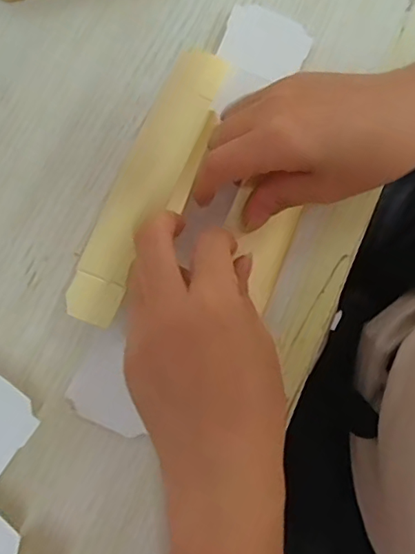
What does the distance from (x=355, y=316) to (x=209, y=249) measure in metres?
0.235

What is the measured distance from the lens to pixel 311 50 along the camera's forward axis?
11.76 inches

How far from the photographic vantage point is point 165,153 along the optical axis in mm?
276

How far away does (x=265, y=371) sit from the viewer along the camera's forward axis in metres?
0.233

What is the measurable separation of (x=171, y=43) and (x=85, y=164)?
92mm

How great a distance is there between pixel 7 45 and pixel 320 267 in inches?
9.33

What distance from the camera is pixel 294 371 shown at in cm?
28.6

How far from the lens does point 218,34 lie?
0.307 meters

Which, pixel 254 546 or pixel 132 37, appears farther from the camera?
pixel 132 37

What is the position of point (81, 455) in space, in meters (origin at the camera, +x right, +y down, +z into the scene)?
(-0.064, 0.091, 0.293)

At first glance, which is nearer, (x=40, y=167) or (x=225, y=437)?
(x=225, y=437)

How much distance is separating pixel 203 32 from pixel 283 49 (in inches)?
2.07

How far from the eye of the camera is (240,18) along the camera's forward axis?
29.6 centimetres

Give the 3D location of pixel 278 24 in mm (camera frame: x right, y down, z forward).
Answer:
(43, -152, 296)

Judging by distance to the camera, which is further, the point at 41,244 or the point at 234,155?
the point at 41,244

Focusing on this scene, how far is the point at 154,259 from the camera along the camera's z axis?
23.2cm

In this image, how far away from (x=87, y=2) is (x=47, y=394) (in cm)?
23.7

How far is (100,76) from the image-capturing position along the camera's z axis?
317mm

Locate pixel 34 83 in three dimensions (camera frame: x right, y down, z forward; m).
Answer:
(-0.107, -0.120, 0.320)

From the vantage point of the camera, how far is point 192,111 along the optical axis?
0.899 feet

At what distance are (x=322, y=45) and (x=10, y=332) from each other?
0.806 ft
